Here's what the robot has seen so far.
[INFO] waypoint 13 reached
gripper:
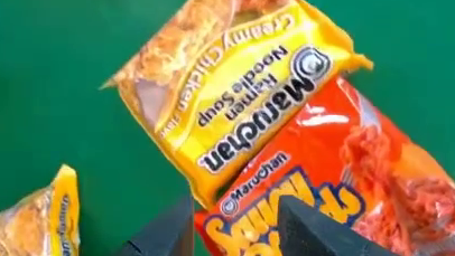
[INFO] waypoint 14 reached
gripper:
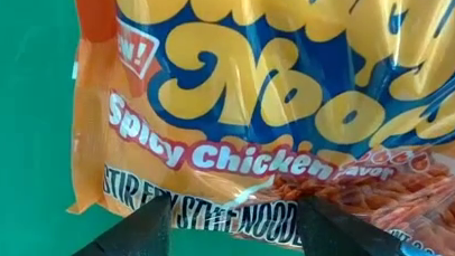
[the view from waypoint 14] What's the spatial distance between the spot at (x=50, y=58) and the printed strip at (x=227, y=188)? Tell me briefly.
Looks like 8.0 centimetres.
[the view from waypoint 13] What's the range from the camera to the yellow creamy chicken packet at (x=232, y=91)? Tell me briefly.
It's 23.1 centimetres away.
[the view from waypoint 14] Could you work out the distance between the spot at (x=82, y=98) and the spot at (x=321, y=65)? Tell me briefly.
Just about 6.0 centimetres.
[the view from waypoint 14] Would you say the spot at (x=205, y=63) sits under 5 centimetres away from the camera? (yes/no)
no
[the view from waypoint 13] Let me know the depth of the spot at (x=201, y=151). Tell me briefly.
About 23.6 centimetres.
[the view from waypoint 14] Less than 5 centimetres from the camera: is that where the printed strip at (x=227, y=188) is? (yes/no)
no
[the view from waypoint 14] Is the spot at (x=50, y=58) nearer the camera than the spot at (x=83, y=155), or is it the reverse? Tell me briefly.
The spot at (x=83, y=155) is closer.
